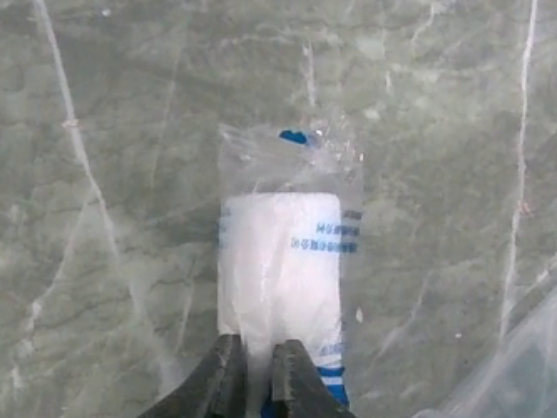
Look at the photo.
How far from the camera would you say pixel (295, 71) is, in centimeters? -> 18.3 cm.
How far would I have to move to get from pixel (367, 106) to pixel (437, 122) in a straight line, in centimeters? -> 2.4 cm.
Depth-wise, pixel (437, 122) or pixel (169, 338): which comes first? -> Pixel (169, 338).
